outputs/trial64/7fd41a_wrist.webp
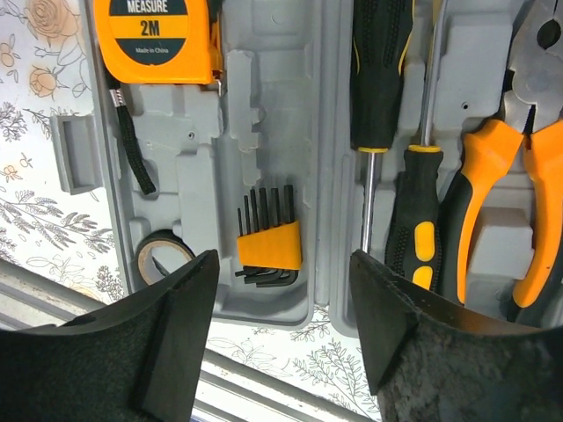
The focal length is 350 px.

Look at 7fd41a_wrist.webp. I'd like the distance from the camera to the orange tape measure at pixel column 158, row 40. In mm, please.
~163 millimetres
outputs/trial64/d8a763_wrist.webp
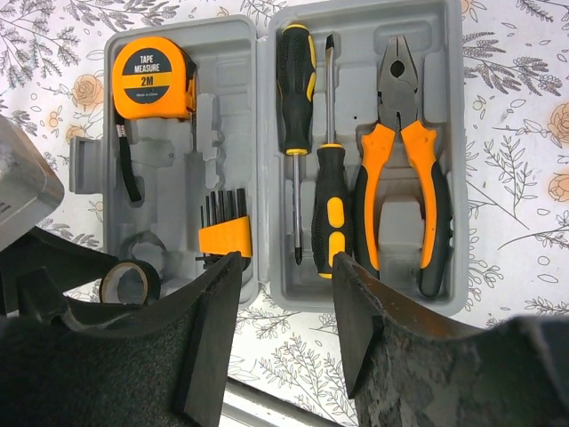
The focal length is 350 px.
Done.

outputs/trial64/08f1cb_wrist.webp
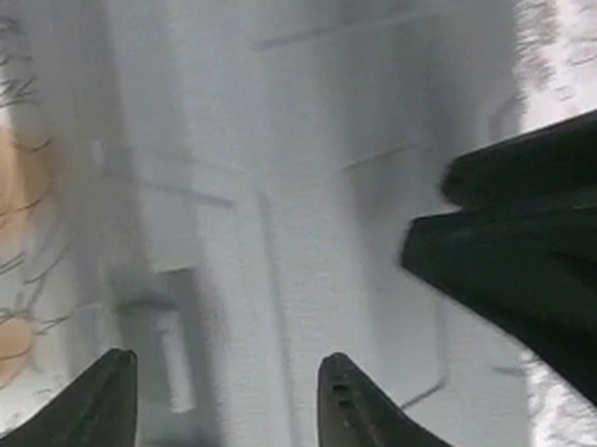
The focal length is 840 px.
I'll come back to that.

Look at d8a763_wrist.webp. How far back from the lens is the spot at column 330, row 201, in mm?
~216 millimetres
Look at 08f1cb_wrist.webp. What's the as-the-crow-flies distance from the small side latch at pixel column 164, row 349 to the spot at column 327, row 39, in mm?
~72 millimetres
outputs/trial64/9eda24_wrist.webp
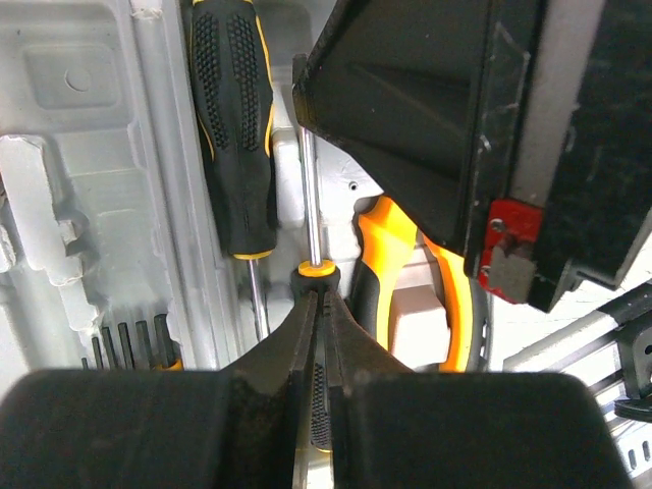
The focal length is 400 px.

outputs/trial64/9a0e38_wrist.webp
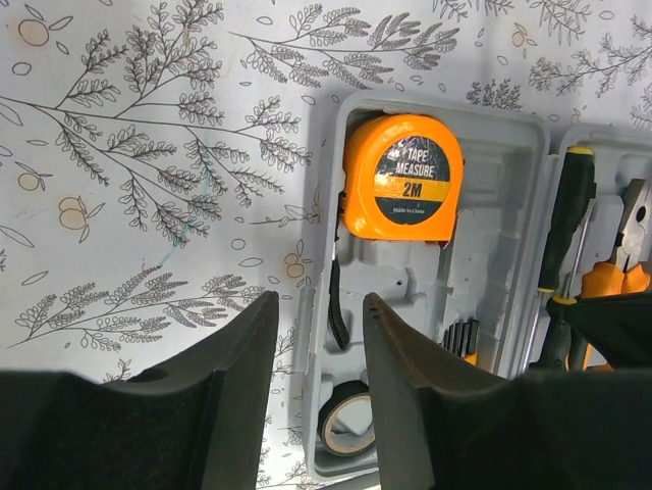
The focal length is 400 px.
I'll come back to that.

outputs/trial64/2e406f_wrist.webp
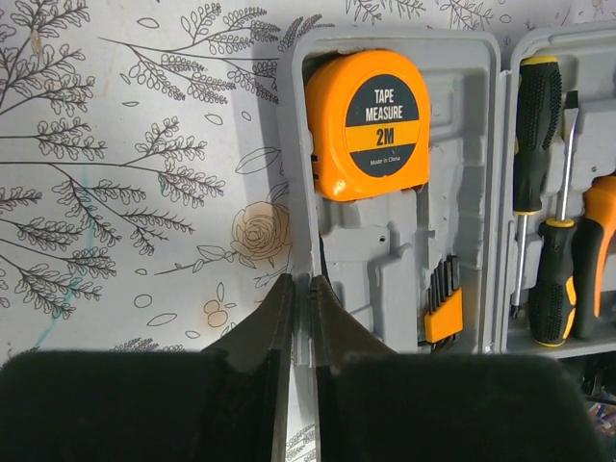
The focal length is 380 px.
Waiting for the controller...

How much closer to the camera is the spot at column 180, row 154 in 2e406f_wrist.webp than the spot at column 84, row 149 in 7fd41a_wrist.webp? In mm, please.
49 millimetres
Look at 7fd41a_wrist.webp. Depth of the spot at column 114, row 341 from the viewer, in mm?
~60 millimetres
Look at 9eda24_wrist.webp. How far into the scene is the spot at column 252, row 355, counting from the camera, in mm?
~87 millimetres
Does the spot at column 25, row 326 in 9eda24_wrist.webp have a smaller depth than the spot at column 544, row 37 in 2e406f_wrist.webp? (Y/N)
Y
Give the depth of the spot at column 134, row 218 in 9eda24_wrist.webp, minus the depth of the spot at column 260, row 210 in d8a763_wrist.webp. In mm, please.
-97 millimetres
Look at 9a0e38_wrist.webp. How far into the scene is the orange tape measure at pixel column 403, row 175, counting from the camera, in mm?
~179 millimetres
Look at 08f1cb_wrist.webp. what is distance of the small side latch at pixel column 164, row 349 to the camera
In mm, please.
~171 millimetres
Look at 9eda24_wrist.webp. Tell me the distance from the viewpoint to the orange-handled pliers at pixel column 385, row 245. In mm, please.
~151 millimetres
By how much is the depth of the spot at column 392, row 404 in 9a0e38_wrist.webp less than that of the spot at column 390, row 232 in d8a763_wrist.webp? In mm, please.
134 millimetres
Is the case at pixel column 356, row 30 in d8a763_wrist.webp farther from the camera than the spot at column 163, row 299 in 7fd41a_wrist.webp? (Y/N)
Y
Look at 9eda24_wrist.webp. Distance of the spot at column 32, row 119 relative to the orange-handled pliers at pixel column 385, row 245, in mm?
~121 millimetres
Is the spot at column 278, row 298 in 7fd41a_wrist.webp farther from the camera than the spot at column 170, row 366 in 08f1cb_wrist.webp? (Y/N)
Y
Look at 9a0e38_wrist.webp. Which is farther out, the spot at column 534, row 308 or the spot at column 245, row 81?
the spot at column 534, row 308
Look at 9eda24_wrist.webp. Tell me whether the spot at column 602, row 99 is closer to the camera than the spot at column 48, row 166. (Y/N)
Y
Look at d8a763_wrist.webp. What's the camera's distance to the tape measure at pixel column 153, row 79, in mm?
~248 millimetres
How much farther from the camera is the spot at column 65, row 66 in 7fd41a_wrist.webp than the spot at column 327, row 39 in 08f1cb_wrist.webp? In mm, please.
31 millimetres
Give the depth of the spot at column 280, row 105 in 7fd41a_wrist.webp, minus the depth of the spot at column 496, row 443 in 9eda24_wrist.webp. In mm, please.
150 millimetres
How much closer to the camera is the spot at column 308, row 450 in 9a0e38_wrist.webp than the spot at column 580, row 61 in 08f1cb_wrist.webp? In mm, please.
95 millimetres
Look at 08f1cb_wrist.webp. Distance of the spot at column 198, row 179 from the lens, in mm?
~160 millimetres
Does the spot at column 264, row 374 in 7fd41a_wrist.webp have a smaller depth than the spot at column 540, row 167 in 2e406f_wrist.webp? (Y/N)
N
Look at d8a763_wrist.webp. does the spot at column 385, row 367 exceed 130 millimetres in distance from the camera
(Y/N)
N
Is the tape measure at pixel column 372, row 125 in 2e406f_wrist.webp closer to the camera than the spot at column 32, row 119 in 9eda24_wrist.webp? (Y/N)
N
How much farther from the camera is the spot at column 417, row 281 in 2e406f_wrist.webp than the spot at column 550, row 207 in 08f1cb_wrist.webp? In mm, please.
44 millimetres
